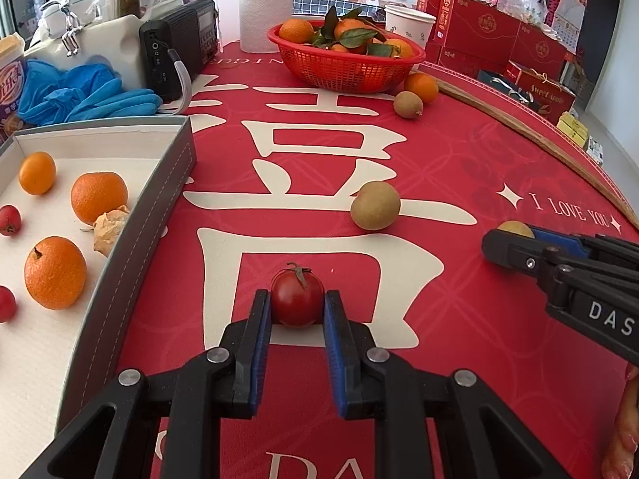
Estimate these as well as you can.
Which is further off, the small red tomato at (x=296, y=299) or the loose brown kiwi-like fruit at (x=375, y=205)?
the loose brown kiwi-like fruit
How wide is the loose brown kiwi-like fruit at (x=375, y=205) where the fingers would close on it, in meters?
Probably around 0.028 m.
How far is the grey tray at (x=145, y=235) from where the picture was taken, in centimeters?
Approximately 13.1 cm.
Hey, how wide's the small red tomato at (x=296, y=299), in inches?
Probably around 0.9 in.
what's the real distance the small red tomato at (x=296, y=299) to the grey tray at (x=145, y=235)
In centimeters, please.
Estimated: 8.0 cm.
